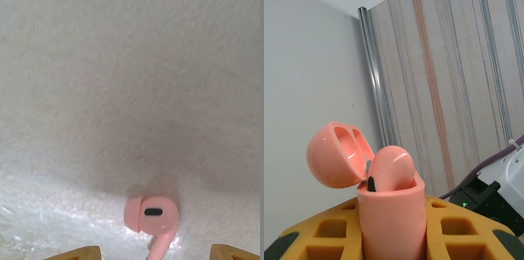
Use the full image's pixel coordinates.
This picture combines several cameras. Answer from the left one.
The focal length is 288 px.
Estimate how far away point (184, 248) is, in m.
0.12
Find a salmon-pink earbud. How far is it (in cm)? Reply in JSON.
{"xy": [153, 219], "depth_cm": 11.0}
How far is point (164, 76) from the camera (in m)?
0.10
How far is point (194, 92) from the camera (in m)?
0.11
